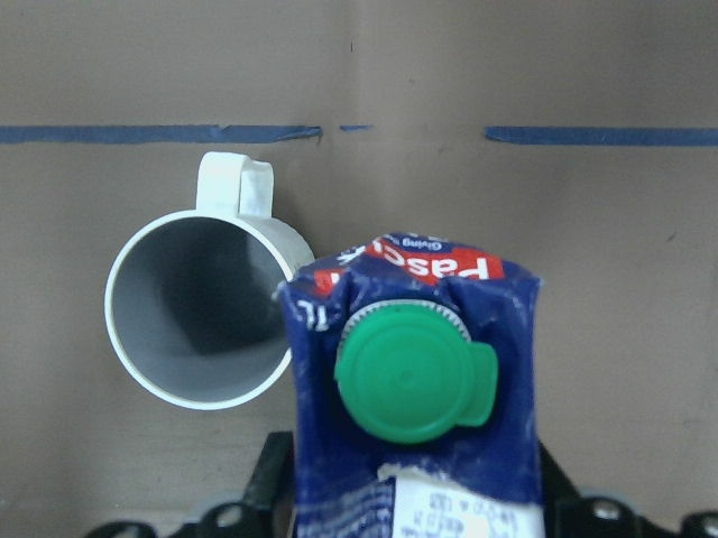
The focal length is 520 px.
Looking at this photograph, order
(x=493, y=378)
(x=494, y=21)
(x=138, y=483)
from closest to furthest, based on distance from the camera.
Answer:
(x=493, y=378)
(x=494, y=21)
(x=138, y=483)

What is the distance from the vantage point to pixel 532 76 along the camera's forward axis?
0.292 meters

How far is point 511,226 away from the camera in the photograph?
0.303 m

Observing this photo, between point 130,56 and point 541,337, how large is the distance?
11.42 inches

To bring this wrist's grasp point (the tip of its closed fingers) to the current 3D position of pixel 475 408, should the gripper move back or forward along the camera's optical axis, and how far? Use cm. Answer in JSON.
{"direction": "back", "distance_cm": 5.0}

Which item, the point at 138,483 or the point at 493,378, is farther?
the point at 138,483

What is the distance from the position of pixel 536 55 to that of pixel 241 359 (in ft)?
0.772

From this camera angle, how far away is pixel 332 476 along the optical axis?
0.111m

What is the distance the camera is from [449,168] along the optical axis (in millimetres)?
300

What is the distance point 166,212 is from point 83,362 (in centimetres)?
10.9

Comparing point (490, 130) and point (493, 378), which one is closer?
point (493, 378)

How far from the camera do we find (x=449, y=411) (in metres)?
0.107

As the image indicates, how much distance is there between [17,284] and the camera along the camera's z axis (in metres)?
0.314

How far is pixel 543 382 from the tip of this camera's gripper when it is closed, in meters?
0.184

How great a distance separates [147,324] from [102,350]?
10.4cm

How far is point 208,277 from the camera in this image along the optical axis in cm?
30.4

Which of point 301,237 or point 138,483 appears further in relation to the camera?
point 138,483

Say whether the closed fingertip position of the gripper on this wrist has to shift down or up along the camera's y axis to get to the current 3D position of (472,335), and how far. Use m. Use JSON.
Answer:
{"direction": "up", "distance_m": 0.045}

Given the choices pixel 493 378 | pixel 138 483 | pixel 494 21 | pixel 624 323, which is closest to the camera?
pixel 493 378

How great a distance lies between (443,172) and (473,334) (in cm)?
19.9

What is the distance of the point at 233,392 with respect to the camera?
0.752ft

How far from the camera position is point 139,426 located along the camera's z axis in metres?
0.326

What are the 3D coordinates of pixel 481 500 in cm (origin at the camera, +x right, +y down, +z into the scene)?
(2.4, 5.0, 10.9)

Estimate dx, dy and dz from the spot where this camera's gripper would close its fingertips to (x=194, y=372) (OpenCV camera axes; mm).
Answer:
(-93, -9, 89)

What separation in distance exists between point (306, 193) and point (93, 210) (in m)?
0.127

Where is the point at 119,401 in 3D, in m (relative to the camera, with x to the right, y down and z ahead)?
(-0.154, 0.085, 0.324)

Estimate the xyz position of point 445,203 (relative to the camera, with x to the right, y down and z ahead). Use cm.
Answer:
(4.7, -3.6, 30.2)
